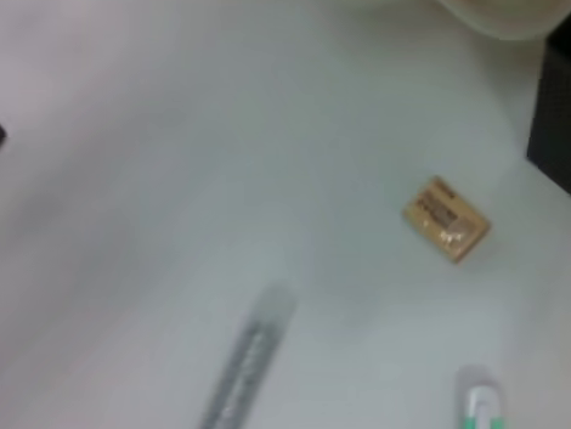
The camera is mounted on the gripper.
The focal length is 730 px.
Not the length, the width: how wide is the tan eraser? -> Roughly 2.2cm.
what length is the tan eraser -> Roughly 3.2cm.
